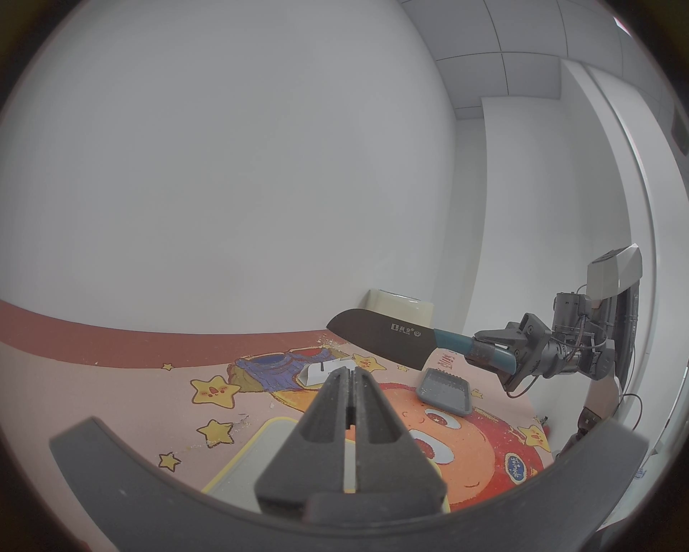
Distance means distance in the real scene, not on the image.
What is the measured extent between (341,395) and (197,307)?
0.354 meters

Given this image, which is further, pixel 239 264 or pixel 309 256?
pixel 309 256

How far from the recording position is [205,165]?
0.248 m

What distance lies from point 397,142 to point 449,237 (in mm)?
854

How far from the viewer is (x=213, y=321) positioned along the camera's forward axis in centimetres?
31.4

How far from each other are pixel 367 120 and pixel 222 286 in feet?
2.120

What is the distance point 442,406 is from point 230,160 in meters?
0.581

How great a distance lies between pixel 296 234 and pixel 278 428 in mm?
377

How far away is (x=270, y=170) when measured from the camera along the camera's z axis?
0.341m

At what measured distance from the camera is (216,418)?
14.2 cm

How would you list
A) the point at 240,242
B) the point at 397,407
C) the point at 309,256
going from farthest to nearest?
the point at 309,256 → the point at 240,242 → the point at 397,407

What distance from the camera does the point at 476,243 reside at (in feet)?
3.680

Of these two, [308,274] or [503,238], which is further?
[503,238]

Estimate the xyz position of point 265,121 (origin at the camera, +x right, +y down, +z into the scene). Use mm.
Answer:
(-169, -322, 299)

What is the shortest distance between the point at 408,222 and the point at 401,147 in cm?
33.3

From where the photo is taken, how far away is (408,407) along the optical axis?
25.8 centimetres

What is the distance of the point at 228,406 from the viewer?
16.7 centimetres

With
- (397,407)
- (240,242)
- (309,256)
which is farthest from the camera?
(309,256)

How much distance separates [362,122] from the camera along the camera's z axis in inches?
19.38

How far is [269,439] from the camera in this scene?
14.2 centimetres

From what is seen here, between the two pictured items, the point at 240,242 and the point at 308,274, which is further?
the point at 308,274

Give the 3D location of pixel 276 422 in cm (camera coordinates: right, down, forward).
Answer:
(-7.8, 16.5, 16.9)

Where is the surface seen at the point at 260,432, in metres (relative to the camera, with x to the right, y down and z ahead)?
(-0.089, 0.163, 0.147)
